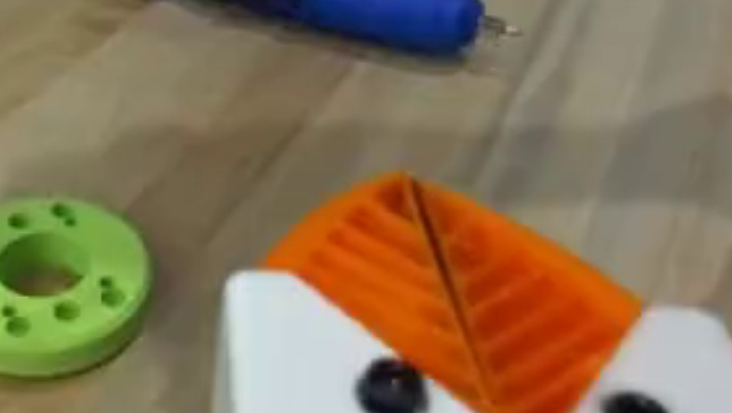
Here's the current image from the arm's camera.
**Question:** Roughly how far is point (712, 229) from point (167, 1) in the actual scene?
**Answer:** approx 13.2 in

**Question:** What's farther from the viewpoint: point (712, 229) or point (551, 263)?
**Answer:** I think point (712, 229).

**Question:** From where this photo was taken, how far away is point (390, 102)?
**Answer:** Estimated at 21.0 in.

**Question:** Which of point (167, 1) and point (102, 227) is at the greater distance from the camera?
**Answer:** I think point (167, 1).

**Question:** What's the z-distance of point (691, 151) from the camera?
**Answer:** 21.3 in from the camera.

**Question:** From the camera, how far is point (549, 79)?
**Answer:** Maybe 22.8 in.

**Question:** Next, the distance between point (549, 79) and point (551, 263).
**Answer:** Estimated: 16.4 in.

